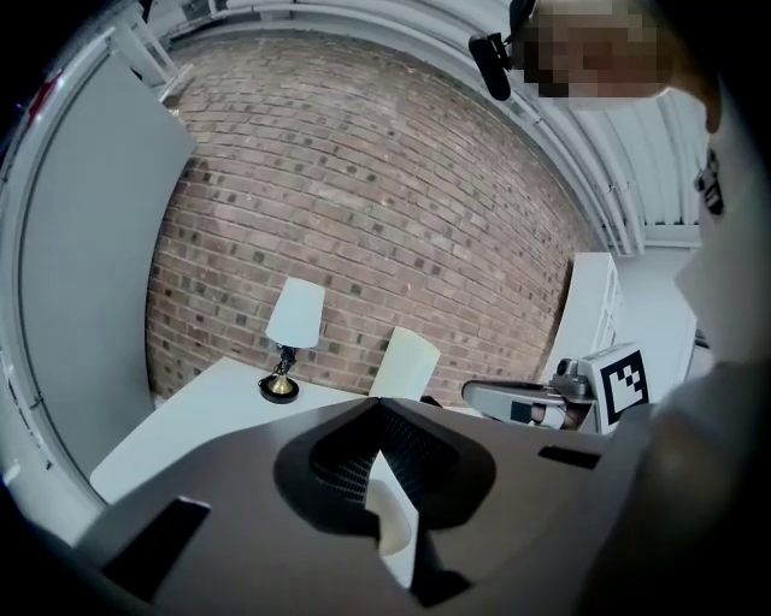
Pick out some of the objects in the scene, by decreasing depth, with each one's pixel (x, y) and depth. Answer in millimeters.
white table lamp: [408, 363], 520 mm
white table lamp: [295, 320], 470 mm

